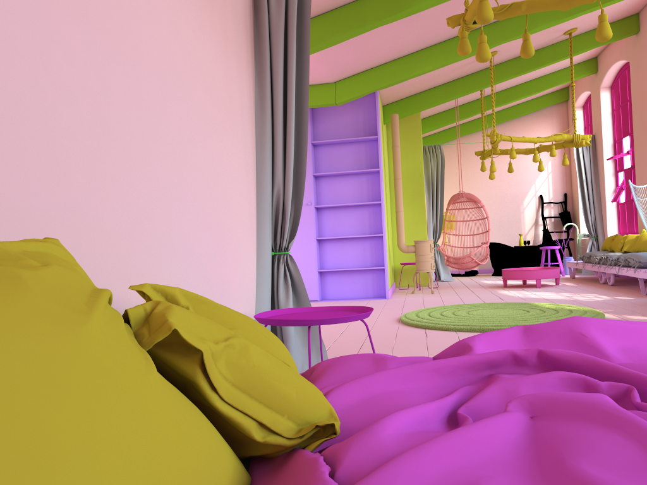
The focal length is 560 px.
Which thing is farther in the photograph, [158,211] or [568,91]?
[568,91]

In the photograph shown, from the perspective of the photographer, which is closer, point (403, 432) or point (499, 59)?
point (403, 432)

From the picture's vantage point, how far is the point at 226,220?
9.63 feet

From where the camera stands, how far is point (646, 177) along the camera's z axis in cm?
860

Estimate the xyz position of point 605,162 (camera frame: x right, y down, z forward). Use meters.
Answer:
(5.29, -1.62, 10.51)

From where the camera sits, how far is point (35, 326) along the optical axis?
761mm

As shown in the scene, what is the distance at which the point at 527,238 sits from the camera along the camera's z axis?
12.9 m

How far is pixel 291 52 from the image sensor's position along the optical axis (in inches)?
139

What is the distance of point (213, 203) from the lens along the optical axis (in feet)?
9.04

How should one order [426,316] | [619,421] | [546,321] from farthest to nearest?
[426,316] → [546,321] → [619,421]

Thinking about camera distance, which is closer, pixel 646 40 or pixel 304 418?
pixel 304 418

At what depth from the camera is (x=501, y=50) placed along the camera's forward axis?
823cm

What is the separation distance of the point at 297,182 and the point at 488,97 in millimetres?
8369

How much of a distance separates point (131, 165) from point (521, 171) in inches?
481

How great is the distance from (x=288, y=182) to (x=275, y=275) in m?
0.59

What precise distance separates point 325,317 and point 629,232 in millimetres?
9083

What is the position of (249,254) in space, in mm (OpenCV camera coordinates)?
(-437, 34, 3297)

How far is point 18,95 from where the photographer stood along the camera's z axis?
143 centimetres

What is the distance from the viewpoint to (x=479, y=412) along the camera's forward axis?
1292 millimetres

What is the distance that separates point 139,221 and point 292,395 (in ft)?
3.53

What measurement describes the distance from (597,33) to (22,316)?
12.8ft

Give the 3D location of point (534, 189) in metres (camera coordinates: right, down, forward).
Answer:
(4.85, -1.37, 12.87)

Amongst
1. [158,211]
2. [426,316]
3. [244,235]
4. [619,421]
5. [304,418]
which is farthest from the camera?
[426,316]
